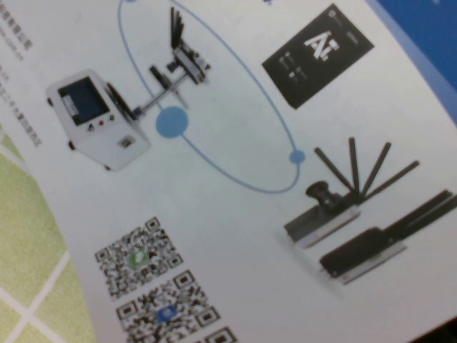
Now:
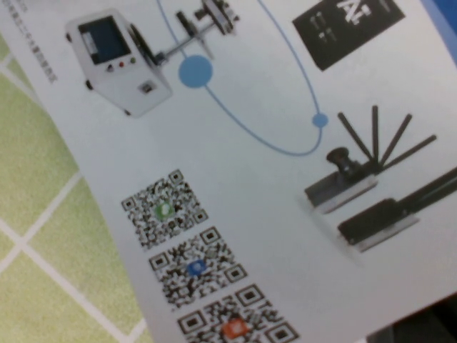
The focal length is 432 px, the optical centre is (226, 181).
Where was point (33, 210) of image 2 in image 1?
[36, 281]
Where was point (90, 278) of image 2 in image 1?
out of view
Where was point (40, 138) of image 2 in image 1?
[37, 209]
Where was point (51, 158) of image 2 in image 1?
[49, 228]
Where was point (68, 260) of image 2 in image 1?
[74, 328]
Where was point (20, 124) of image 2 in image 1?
[17, 198]
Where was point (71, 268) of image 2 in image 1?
[76, 336]
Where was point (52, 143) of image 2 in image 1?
[49, 213]
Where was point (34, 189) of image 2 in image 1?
[36, 260]
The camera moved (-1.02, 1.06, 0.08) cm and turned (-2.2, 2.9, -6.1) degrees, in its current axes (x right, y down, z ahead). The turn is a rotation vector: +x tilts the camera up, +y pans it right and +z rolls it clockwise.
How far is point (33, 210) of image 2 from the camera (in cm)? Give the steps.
Match in image 1: (36, 281)
Lens distortion: small
Without the rotation = (36, 281) rotated by (2.2, -2.9, 6.1) degrees = (2, 244)
Parallax in y = 244 - 210 = 34 px
Pixels from centre = 244 - 181 = 63 px
Depth = (focal length · move down - pixels from centre · move ahead) / parallax = (432 · 1.06 - 63 · 0.08) / 34 = (457.92 - 5.04) / 34 = 452.88 / 34 = 13.3 cm
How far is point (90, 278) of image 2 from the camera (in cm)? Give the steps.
Match in image 1: out of view, so can't triangulate
Estimated depth ≈ 13.5 cm
